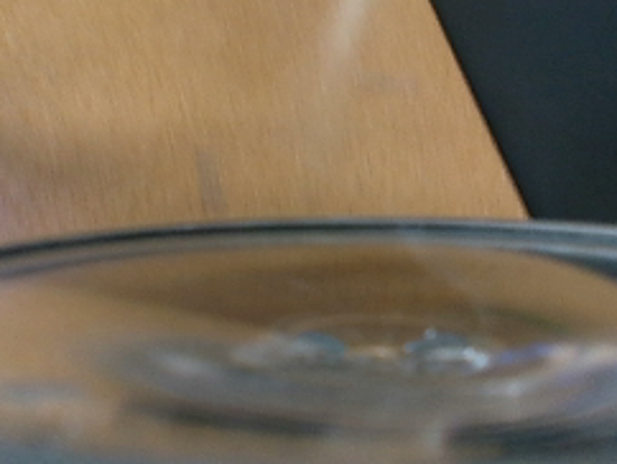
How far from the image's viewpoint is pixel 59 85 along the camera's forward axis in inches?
18.55

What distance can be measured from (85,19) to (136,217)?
162 millimetres

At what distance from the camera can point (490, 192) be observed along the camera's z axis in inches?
19.72

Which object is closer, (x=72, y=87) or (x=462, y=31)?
(x=72, y=87)

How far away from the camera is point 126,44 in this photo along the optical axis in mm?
503

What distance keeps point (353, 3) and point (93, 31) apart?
0.19 m

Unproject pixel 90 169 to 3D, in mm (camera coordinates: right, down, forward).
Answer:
(-124, -35, 441)

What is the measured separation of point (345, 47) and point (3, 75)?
227 mm

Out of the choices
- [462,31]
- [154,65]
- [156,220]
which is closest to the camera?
[156,220]

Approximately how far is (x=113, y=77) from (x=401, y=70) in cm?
19.9

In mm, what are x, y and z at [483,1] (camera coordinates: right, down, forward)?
(126, -167, 569)

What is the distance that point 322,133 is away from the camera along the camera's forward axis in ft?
1.63

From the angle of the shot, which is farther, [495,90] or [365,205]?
[495,90]

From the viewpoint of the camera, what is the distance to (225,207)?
17.51 inches

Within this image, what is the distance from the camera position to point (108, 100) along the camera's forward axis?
0.47 meters

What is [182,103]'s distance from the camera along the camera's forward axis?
0.48 m

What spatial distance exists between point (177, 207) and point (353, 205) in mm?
104

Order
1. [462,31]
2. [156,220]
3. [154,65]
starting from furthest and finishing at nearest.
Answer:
[462,31] > [154,65] > [156,220]

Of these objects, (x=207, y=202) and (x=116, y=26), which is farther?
(x=116, y=26)

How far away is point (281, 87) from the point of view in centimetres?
51.2

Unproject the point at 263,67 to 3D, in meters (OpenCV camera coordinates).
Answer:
(-0.030, -0.110, 0.519)

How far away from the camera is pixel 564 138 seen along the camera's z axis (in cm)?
51.3

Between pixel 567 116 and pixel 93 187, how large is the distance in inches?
11.90
